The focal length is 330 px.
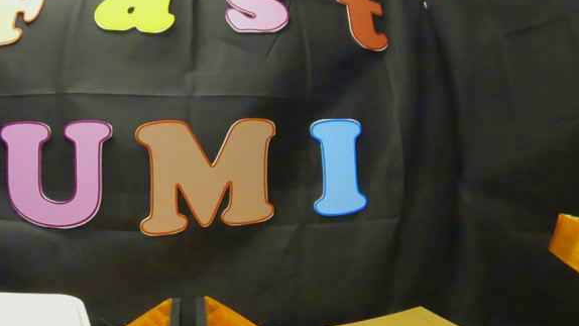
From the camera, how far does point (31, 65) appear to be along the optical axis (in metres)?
0.576

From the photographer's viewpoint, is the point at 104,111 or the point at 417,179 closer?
the point at 104,111

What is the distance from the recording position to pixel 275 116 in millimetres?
783

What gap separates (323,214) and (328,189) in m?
0.071

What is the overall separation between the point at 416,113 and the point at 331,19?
392 mm

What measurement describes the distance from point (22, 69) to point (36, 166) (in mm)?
303

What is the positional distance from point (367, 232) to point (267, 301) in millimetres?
316

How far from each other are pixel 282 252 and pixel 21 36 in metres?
0.961

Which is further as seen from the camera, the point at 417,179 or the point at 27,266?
the point at 417,179

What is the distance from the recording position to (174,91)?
70.8 centimetres

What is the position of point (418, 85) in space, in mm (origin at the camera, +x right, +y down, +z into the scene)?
(387, -239, 855)

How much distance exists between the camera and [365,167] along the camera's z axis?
0.820m

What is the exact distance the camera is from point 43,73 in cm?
58.9

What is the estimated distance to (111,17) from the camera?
67.4 centimetres

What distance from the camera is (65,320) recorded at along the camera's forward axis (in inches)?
11.22

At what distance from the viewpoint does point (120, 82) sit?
662mm

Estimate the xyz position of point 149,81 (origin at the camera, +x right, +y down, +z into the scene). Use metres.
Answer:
(-0.329, -0.226, 0.690)

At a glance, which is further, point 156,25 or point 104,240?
point 156,25

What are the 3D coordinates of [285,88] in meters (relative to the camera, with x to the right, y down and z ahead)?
(-0.003, -0.214, 0.798)

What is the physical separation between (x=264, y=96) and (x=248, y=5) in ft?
1.067

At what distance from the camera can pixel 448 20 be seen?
0.837 meters
